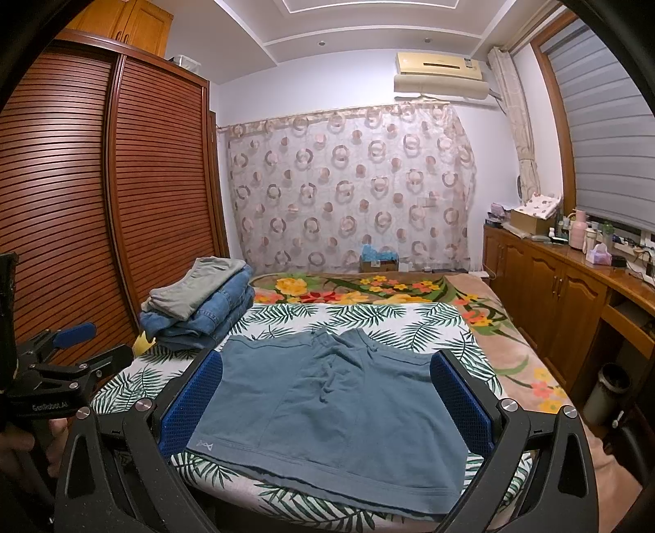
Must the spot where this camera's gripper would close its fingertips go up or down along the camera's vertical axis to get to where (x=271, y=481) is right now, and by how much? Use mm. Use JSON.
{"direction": "down", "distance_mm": 102}

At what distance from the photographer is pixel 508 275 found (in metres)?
1.196

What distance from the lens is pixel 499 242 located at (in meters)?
1.259

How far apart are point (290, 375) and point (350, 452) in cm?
11.2

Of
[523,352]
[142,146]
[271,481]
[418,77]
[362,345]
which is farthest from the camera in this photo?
[418,77]

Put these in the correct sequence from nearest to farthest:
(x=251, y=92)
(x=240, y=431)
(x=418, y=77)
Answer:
(x=240, y=431), (x=418, y=77), (x=251, y=92)

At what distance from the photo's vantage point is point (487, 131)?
1.202 meters

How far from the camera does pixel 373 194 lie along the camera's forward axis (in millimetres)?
1480

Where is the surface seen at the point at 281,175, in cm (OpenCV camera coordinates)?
(-26.5, -68.0, 157.3)

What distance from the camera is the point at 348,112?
4.374ft

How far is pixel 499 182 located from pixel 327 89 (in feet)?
4.055

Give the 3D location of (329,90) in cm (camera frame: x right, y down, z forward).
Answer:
(4.0, -123.3, 137.7)

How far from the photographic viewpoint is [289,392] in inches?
9.27

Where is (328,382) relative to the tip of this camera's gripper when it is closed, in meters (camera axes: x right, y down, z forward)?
(0.003, 0.056, 0.109)

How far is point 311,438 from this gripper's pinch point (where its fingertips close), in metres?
0.101

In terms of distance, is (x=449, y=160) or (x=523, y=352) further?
(x=449, y=160)

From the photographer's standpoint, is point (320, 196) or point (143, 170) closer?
point (143, 170)

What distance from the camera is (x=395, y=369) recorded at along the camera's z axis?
247mm

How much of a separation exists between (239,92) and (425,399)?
83.00 inches

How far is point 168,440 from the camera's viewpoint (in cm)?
5.7

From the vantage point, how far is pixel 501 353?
21.19 inches

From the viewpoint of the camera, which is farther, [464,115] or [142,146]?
[464,115]

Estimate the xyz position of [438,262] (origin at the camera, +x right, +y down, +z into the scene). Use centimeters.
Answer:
(70.6, -13.1, 153.2)

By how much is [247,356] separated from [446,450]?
0.233 meters

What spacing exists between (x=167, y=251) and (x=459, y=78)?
1792 mm

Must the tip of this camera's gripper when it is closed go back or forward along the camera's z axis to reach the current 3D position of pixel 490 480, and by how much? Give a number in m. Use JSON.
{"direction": "back", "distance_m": 0.093}

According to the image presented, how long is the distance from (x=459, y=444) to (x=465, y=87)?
65.55 inches
